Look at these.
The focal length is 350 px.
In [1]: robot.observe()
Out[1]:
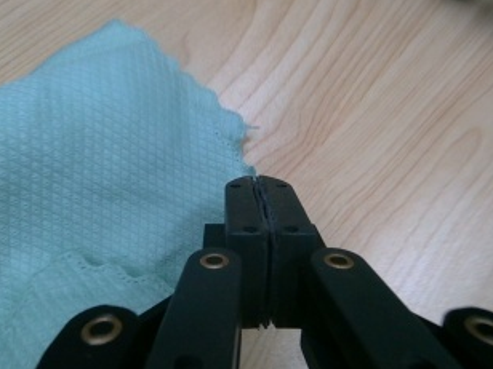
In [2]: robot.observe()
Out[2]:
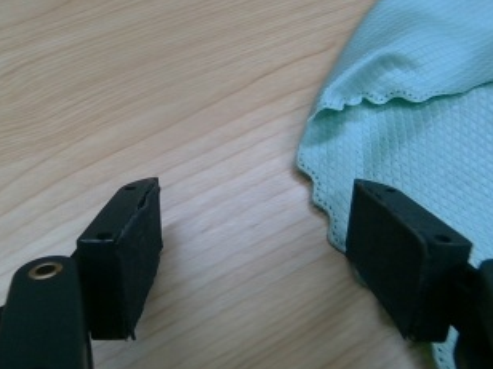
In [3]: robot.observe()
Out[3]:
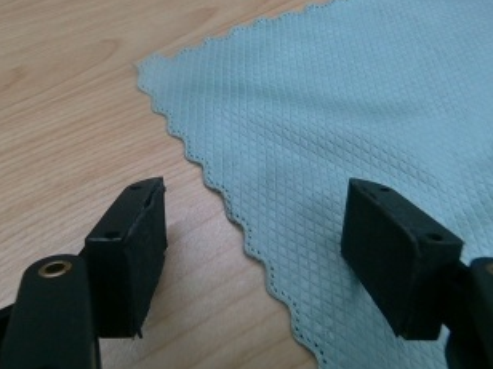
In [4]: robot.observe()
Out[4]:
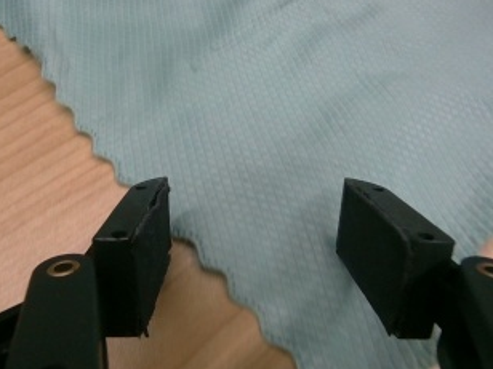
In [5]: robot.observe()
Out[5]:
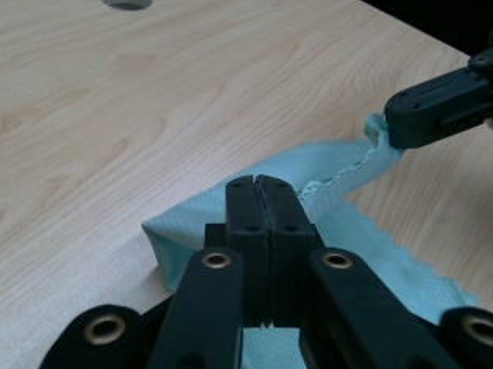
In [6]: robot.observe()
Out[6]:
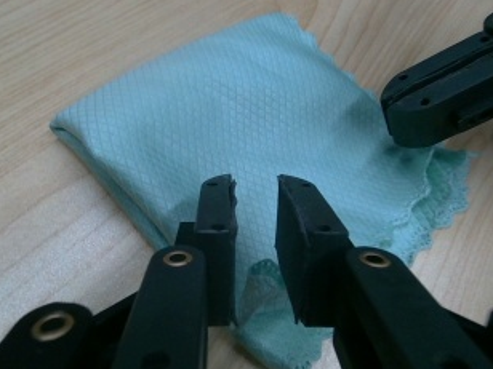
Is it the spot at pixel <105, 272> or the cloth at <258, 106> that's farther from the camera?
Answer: the cloth at <258, 106>
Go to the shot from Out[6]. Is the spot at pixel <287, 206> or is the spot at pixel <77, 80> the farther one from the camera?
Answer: the spot at pixel <77, 80>
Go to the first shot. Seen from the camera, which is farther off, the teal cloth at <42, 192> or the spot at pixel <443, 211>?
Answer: the spot at pixel <443, 211>
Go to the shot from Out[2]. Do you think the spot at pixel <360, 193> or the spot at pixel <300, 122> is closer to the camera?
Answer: the spot at pixel <360, 193>
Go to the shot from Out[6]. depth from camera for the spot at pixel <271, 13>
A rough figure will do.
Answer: 7 inches
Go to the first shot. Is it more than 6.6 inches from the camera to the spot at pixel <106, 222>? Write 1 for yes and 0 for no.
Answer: 0
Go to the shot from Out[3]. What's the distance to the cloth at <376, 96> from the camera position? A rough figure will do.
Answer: 6 inches
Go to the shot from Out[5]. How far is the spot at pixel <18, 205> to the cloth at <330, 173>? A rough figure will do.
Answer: 6 inches
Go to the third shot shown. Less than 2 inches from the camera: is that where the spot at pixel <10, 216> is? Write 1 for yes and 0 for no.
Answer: 0
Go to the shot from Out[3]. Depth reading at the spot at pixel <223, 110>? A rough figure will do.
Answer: 5 inches
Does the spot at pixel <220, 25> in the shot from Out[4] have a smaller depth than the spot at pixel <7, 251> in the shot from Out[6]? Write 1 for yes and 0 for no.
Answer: 0
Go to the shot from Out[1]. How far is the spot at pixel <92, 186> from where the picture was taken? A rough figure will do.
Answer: 4 inches
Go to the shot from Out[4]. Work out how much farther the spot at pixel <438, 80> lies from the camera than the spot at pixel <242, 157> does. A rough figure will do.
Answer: 1 inch
